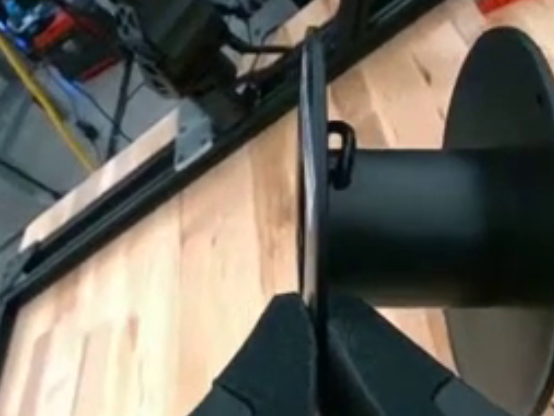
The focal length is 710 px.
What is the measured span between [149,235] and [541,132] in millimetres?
630

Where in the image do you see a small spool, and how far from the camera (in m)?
[441, 222], 0.124 m

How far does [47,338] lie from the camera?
0.735 m

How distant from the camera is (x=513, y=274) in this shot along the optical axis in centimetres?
12.6

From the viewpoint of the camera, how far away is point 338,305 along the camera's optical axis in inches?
3.92

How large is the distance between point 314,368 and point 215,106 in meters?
0.639

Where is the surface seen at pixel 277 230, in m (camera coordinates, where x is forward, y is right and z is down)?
(0.584, -0.001, 0.019)

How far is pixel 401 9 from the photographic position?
0.640 m

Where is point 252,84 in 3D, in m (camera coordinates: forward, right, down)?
(0.712, -0.025, -0.124)

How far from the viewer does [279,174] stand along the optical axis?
637mm

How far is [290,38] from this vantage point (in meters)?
0.768

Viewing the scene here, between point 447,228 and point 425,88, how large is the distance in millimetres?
469

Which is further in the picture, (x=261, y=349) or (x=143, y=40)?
(x=143, y=40)

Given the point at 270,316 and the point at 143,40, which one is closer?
the point at 270,316

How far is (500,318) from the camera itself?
133 mm

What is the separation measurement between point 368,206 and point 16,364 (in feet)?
2.303

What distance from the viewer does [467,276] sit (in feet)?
0.416

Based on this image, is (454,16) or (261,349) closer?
(261,349)
